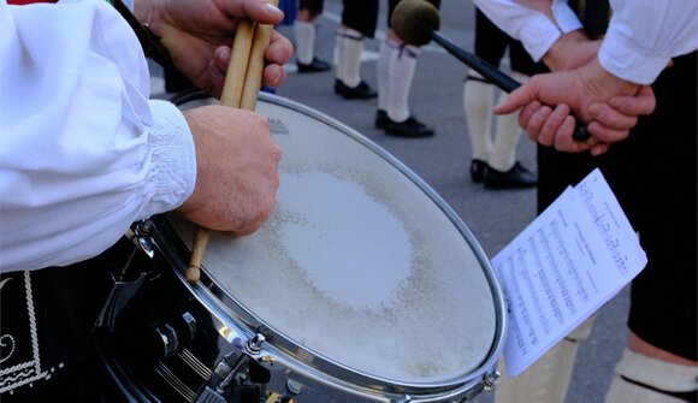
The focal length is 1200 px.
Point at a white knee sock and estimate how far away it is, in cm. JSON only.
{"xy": [506, 137], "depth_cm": 353.3}
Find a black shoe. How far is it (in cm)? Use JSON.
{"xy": [509, 178], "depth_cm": 363.0}
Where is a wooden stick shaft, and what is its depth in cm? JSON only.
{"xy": [236, 99], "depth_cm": 145.5}
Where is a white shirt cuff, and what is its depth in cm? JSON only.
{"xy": [170, 159], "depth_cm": 126.3}
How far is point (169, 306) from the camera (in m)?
1.344
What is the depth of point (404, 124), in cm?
418.8
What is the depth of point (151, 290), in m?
1.359
